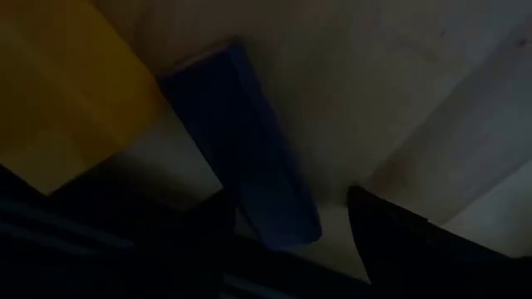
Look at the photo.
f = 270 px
The side of the image the yellow block located at column 63, row 91 must move toward to reach the dark blue long brick located at column 248, row 158 is the right.
Looking at the image, the yellow block located at column 63, row 91 is positioned relative to the dark blue long brick located at column 248, row 158 in this vertical direction: up.
toward the yellow block located at column 63, row 91, the camera-relative depth direction for the dark blue long brick located at column 248, row 158: closer
